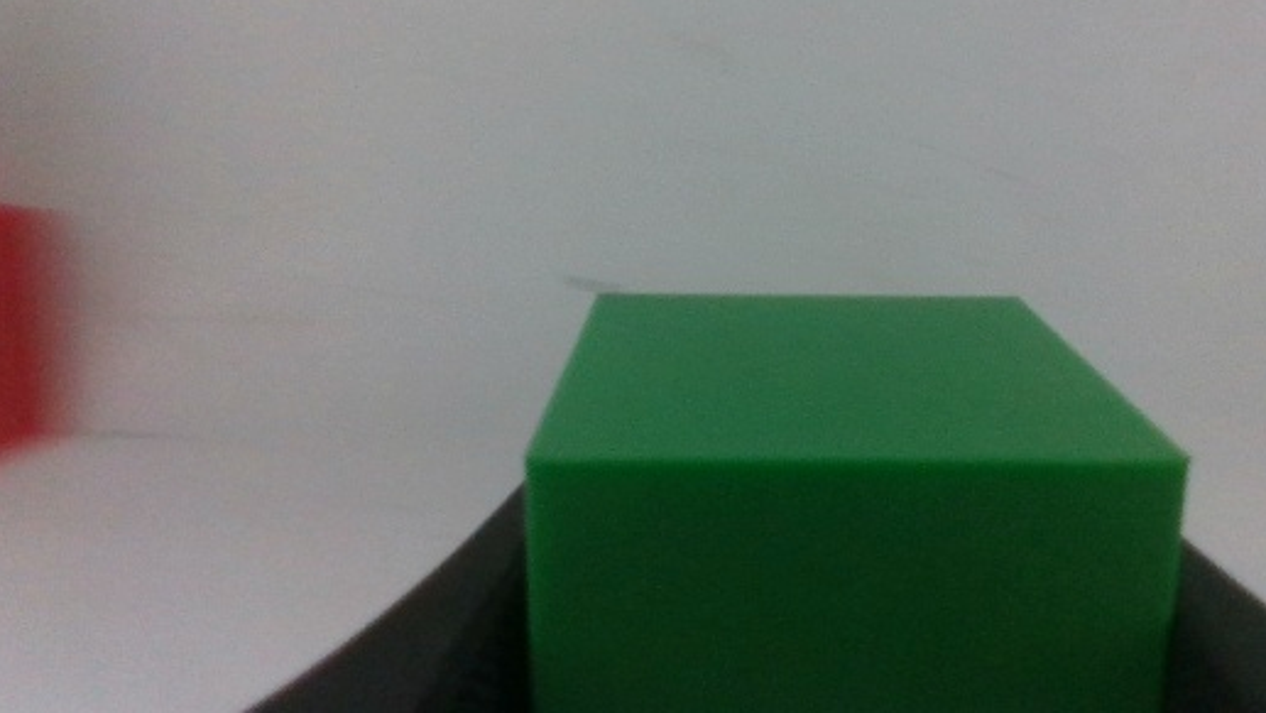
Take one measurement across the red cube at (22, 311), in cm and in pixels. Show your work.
Actual size ≈ 5.4 cm
Edge pixels: (22, 209), (22, 447)
Size in the image = 447 - 209 = 238 px
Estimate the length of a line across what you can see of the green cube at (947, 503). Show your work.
Actual size ≈ 6.2 cm
Edge pixels: (527, 503), (1183, 503)
Size in the image = 1183 - 527 = 656 px
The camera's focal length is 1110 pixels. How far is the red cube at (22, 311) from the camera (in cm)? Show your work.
Distance from the camera = focal length × actual size / size in the image = 1110 × 5.4 / 238 = 25.2 cm
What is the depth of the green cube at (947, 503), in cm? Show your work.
Distance from the camera = focal length × actual size / size in the image = 1110 × 6.2 / 656 = 10.5 cm
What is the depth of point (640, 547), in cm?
10.0
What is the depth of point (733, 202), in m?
0.26
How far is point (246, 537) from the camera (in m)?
0.26
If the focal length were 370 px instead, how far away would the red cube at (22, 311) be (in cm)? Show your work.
Distance from the camera = focal length × actual size / size in the image = 370 × 5.4 / 238 = 8.4 cm
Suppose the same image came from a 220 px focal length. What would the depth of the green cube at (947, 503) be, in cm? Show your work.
Distance from the camera = focal length × actual size / size in the image = 220 × 6.2 / 656 = 2.1 cm
